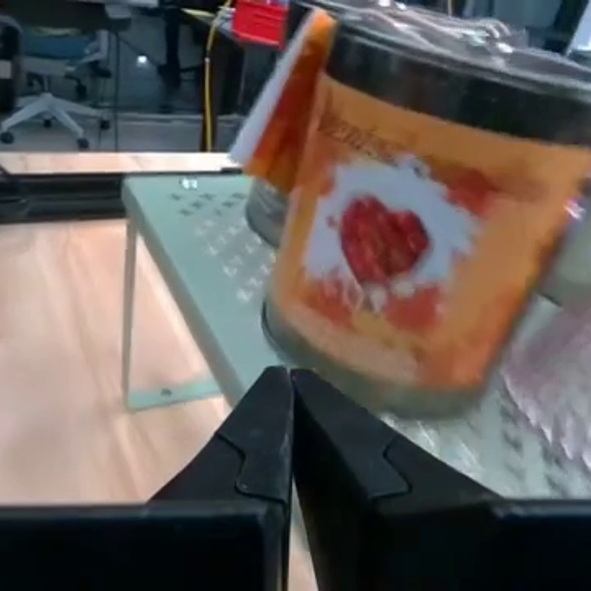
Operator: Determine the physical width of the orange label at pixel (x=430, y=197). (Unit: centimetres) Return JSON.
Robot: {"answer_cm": 5.9}
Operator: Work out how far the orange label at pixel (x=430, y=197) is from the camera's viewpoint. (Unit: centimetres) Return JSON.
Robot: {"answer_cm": 11.0}
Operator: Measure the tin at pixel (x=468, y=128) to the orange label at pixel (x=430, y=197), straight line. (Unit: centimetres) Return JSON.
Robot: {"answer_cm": 1.5}
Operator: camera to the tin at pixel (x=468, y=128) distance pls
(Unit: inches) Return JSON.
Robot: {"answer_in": 4.0}
